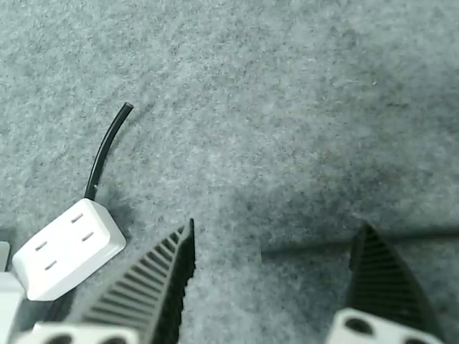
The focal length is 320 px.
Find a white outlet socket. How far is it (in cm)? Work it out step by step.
Location: (68, 247)
Opposite edges: (46, 226), (85, 277)
Apparent span = √((85 − 46)² + (277 − 226)²) = 64 px
True span ≈ 3.0 cm
Distance = focal length × true span / apparent span = 320 × 3.0 / 64 = 15.0 cm
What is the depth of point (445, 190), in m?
0.129
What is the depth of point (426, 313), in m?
0.075
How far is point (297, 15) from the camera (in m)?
0.165
